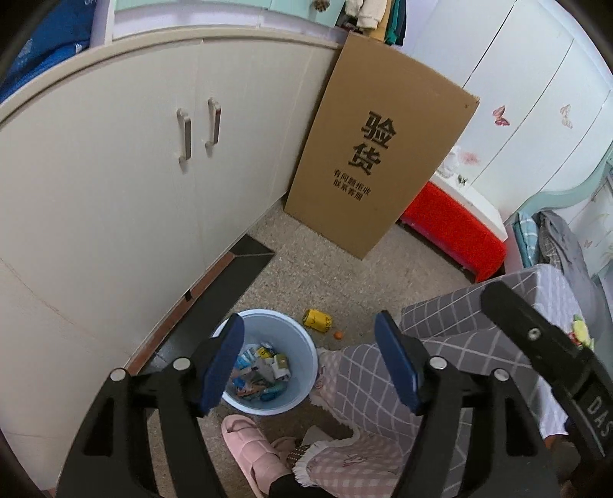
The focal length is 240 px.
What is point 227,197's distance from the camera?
60.3 centimetres

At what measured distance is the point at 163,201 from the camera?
1.240ft

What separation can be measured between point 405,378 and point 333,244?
1.011m

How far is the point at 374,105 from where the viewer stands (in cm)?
59.8

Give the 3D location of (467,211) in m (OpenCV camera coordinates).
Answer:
(0.837, -0.231, 1.023)

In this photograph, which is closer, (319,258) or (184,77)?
(184,77)

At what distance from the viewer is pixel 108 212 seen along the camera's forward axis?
0.260 meters

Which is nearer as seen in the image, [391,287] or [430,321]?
[430,321]

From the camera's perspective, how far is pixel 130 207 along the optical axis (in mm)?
303

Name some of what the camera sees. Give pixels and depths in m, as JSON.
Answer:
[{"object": "yellow can", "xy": [317, 320], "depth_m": 0.796}, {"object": "white cabinet", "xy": [134, 192], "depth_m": 0.294}, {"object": "tall cardboard box", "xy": [376, 161], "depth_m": 0.733}, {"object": "red bench", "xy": [456, 230], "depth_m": 1.100}, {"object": "light blue trash bin", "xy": [303, 345], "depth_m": 0.546}, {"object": "pink slipper", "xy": [249, 444], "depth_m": 0.383}]

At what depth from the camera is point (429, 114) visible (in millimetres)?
535

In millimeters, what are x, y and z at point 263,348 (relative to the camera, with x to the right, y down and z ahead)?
(-137, 284, 667)

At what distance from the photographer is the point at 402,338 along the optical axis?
0.090 m

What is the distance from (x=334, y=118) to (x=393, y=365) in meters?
0.784

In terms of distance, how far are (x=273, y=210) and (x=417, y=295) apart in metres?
0.806

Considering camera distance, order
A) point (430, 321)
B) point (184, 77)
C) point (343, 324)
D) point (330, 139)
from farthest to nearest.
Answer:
point (343, 324) > point (330, 139) > point (430, 321) > point (184, 77)

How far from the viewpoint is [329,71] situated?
1.965 ft

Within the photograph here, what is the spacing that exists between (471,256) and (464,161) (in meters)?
0.574
